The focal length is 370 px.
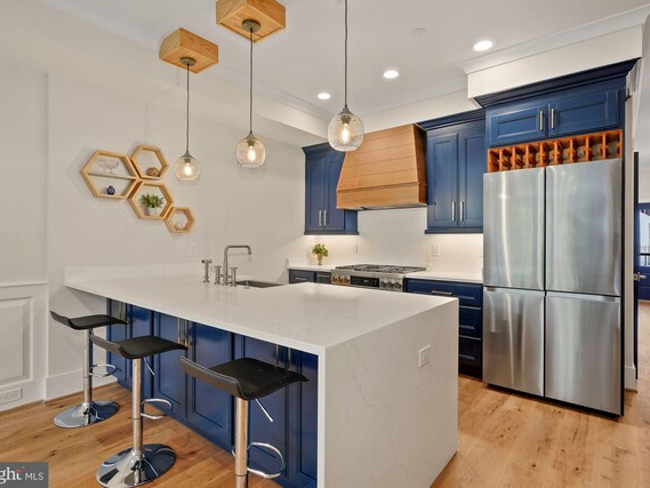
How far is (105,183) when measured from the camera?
11.0 feet

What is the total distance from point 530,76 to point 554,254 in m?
1.45

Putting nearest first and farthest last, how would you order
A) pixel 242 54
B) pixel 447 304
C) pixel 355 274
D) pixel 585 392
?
pixel 447 304, pixel 585 392, pixel 242 54, pixel 355 274

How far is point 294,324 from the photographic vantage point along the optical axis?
1611mm

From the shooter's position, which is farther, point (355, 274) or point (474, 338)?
point (355, 274)

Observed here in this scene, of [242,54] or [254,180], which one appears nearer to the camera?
[242,54]

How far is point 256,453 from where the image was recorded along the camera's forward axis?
6.38ft

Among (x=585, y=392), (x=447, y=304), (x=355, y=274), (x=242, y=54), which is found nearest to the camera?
(x=447, y=304)

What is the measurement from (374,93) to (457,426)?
3.28 m

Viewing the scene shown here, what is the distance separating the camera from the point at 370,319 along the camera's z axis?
5.54ft

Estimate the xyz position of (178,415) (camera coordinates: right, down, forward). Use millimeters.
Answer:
(-990, 1164, 2571)

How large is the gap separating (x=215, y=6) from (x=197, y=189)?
6.13 feet

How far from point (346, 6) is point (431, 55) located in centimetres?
103

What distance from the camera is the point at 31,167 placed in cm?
296

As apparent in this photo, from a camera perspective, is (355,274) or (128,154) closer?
(128,154)

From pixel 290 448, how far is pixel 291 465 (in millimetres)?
81

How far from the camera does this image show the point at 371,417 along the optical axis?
152 cm

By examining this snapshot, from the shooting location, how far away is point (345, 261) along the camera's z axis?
5.18 meters

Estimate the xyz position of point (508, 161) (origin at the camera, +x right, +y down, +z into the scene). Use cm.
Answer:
(171, -76, 342)

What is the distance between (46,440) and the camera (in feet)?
7.98

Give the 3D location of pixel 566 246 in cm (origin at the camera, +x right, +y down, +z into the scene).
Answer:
(184, 2, 281)

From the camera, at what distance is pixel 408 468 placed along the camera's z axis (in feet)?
5.76

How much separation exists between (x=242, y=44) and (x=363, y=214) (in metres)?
2.54
